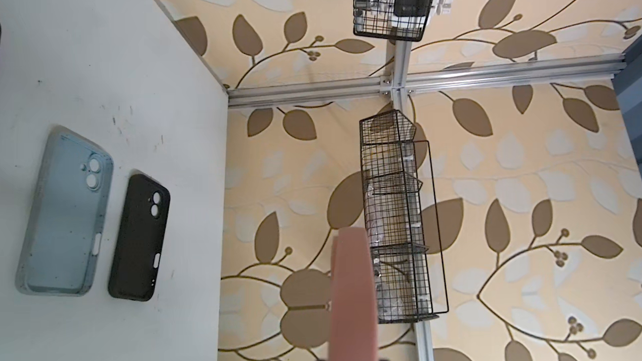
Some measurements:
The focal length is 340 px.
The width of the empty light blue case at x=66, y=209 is 73 mm.
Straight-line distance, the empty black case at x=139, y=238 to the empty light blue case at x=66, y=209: 113 mm.
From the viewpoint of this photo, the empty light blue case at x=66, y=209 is 347 mm away.
